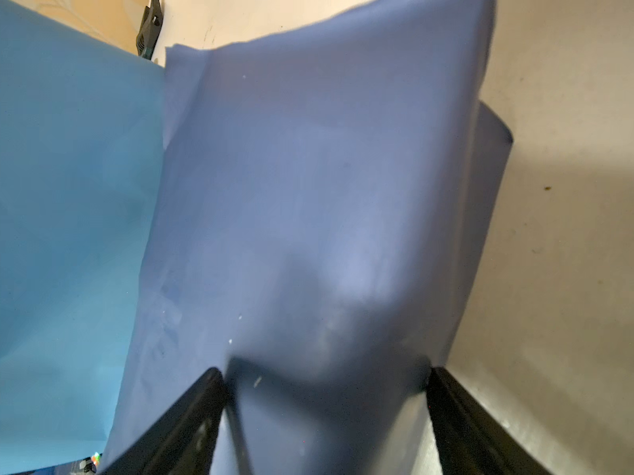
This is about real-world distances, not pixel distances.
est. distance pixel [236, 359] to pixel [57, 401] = 11.0 centimeters
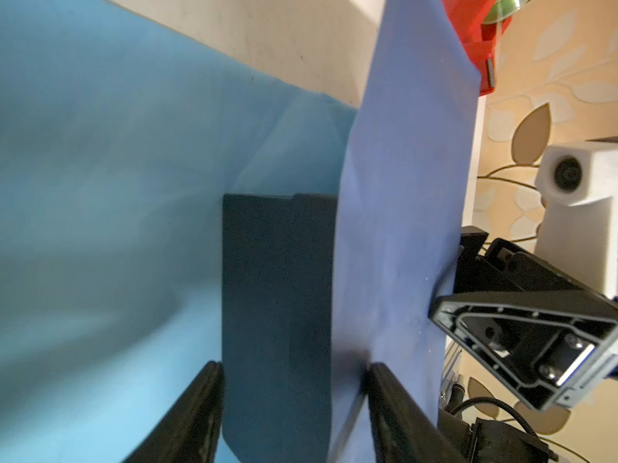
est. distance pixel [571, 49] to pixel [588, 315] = 62.4 centimeters
